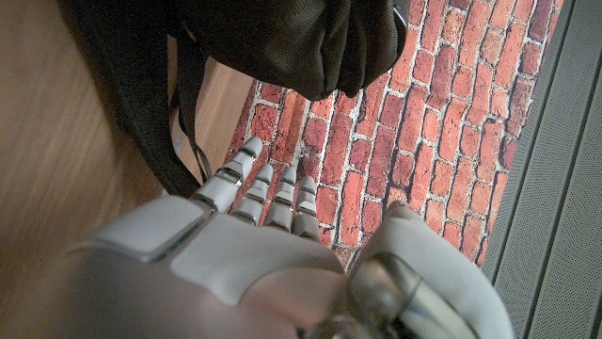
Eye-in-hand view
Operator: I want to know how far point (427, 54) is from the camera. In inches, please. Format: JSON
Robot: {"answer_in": 24.6}
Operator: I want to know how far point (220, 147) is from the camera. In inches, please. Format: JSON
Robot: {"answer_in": 17.9}
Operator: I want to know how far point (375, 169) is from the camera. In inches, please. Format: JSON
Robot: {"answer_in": 23.3}
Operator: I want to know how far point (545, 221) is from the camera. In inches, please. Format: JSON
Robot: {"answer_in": 44.5}
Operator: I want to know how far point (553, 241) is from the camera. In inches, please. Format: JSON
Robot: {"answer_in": 42.1}
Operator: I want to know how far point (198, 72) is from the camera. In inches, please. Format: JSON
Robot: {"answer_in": 7.6}
